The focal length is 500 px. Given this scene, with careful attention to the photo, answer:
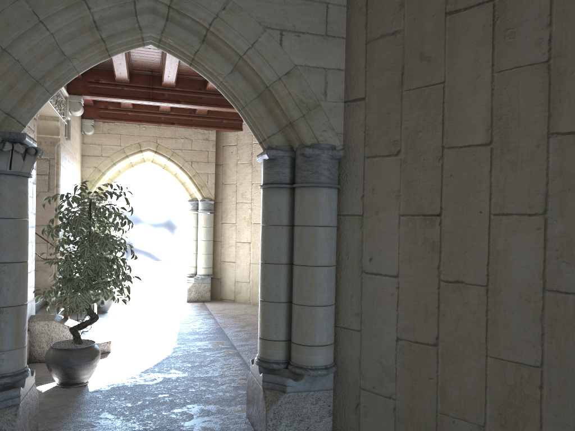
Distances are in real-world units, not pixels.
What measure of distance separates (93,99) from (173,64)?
151 centimetres

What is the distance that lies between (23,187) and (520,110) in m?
2.53

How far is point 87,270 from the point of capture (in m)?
3.72

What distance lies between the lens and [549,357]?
218 cm

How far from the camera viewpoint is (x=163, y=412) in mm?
3380

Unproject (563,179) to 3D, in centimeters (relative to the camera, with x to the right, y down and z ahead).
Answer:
(119, -26, 214)

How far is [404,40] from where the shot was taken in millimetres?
2717

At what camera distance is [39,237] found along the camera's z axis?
5930 millimetres

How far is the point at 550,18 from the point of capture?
2183mm

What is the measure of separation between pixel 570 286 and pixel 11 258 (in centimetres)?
270

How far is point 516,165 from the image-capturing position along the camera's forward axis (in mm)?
2285

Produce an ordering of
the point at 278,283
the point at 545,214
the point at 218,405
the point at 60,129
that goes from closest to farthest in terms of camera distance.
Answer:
the point at 545,214 → the point at 278,283 → the point at 218,405 → the point at 60,129

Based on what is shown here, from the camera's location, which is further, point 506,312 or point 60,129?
point 60,129

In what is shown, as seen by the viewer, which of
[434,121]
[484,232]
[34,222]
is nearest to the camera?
[484,232]

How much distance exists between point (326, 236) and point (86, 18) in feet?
5.69

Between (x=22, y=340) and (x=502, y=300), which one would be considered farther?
(x=22, y=340)

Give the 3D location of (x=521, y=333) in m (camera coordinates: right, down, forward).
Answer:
(1.06, 0.43, 2.26)

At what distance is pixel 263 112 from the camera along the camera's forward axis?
2.96 metres

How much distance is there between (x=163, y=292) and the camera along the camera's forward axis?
9.60m

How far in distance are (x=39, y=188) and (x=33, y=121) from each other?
5.08ft

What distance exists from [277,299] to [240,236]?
559 centimetres

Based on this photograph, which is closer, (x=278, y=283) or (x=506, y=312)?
(x=506, y=312)

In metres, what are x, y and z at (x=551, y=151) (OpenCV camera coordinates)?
(1.16, -0.38, 2.18)
